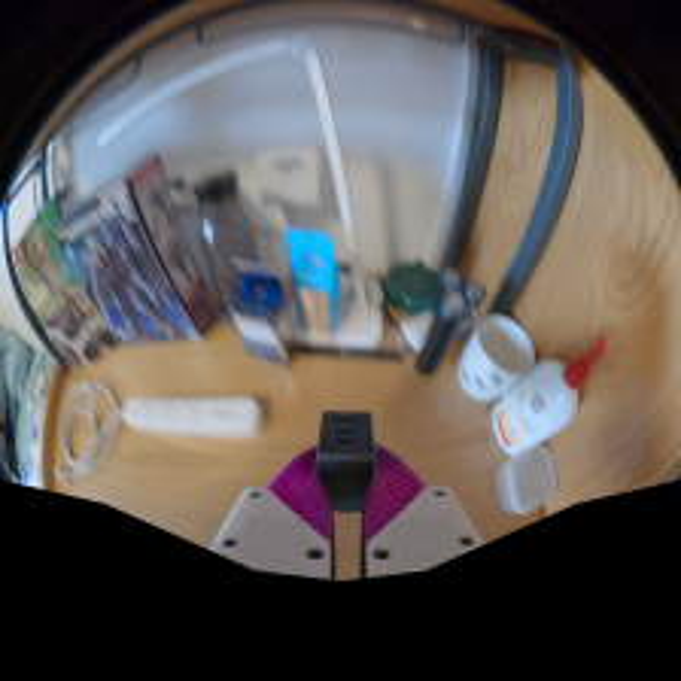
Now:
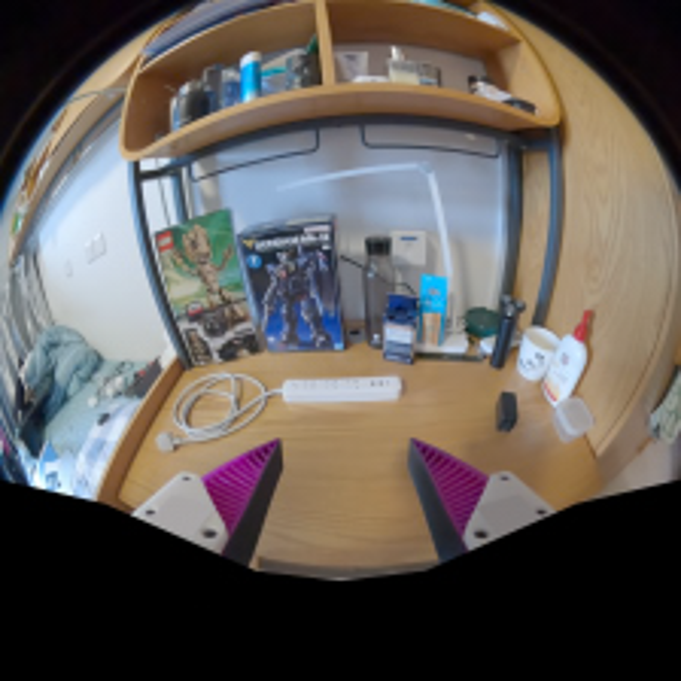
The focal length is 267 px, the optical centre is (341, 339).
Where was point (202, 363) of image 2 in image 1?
[76, 367]
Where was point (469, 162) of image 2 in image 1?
[410, 57]
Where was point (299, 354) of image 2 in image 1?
[155, 348]
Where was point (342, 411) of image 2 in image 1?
[187, 450]
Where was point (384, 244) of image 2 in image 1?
[223, 188]
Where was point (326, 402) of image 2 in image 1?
[172, 433]
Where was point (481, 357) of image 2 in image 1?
[403, 350]
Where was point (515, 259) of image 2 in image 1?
[475, 199]
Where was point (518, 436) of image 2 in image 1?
hidden
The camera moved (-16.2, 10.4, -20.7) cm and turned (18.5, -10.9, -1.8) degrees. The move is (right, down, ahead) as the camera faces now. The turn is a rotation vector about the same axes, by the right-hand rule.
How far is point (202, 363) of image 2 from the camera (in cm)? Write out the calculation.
Match in image 1: (76, 367)
Lens distortion: too large to triangulate
Estimated depth ≈ 61.8 cm
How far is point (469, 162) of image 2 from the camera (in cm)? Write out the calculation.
Match in image 1: (410, 57)
Lens distortion: too large to triangulate
Estimated depth ≈ 50.2 cm
